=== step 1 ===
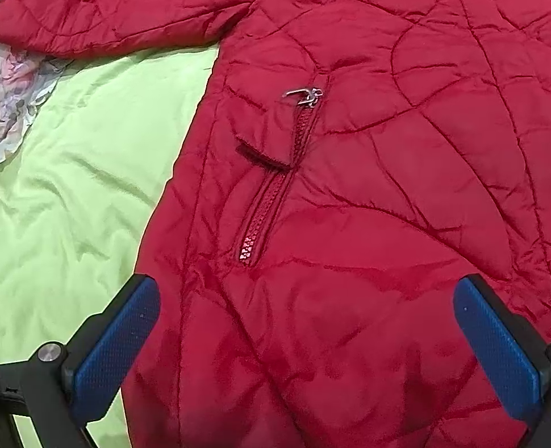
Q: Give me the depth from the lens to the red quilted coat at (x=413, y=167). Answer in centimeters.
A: about 19.7 cm
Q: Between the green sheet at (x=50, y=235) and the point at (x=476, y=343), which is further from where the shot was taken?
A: the green sheet at (x=50, y=235)
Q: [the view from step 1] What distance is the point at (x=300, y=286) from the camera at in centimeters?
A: about 16.9 cm
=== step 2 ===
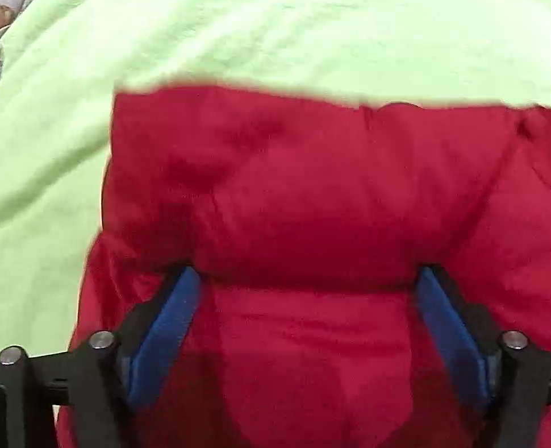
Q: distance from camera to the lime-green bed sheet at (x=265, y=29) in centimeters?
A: about 20.6 cm
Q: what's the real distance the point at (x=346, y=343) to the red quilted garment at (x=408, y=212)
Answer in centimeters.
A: about 4.6 cm
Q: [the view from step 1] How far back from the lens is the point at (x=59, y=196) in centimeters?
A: about 29.1 cm
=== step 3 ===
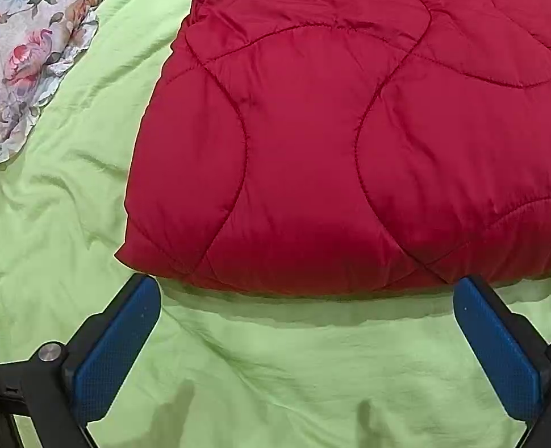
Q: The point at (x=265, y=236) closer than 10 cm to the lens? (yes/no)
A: no
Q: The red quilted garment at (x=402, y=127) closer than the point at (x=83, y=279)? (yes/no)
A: yes
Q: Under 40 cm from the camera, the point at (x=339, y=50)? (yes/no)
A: yes
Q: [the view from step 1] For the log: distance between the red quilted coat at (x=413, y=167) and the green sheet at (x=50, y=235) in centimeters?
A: about 30.6 cm
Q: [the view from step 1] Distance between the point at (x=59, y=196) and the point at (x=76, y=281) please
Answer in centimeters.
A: about 9.2 cm
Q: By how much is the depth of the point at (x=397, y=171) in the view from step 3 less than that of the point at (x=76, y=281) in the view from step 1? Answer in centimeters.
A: 8.5 cm
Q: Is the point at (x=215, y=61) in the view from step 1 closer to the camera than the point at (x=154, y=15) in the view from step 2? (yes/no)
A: no
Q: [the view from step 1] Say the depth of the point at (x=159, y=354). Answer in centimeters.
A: about 15.1 cm
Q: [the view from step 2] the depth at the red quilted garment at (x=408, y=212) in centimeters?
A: about 9.1 cm
